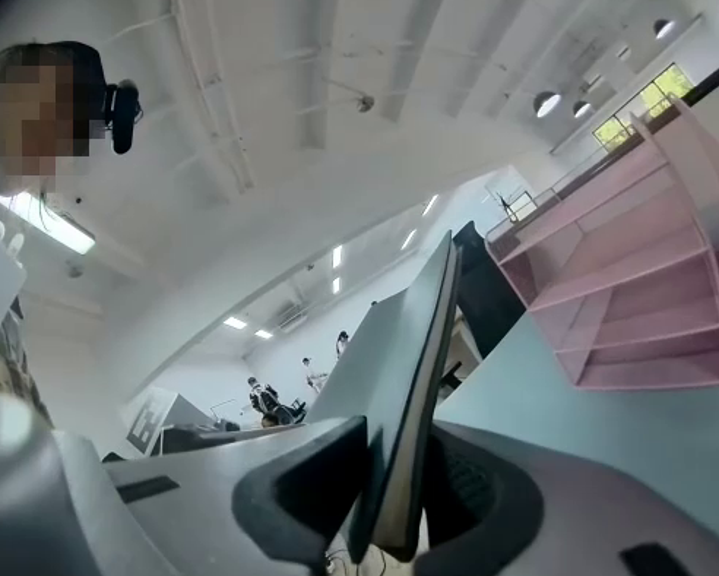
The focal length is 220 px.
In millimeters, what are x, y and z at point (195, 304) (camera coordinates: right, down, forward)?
(-1894, 153, 2297)

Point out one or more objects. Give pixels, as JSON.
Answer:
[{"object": "organizer", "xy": [653, 294]}, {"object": "notebook", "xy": [412, 374]}]

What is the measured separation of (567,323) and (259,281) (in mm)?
2698

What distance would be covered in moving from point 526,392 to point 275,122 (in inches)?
125.15

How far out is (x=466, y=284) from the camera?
990 millimetres

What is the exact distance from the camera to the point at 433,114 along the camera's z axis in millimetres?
3464

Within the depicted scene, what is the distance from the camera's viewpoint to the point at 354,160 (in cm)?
309.9

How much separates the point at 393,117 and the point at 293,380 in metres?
6.382

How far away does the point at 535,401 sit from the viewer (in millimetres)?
274

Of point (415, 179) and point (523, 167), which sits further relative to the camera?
point (523, 167)

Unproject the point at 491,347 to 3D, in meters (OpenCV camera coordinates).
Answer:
(0.666, 0.293, 0.968)

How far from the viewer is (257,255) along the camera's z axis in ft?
8.384

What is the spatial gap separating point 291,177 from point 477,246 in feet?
9.055

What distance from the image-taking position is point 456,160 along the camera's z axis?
3573mm

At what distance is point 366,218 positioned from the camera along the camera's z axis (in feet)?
9.842

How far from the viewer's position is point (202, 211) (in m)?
2.456

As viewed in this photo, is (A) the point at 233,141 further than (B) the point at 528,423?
Yes

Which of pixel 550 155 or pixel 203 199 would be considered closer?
pixel 203 199
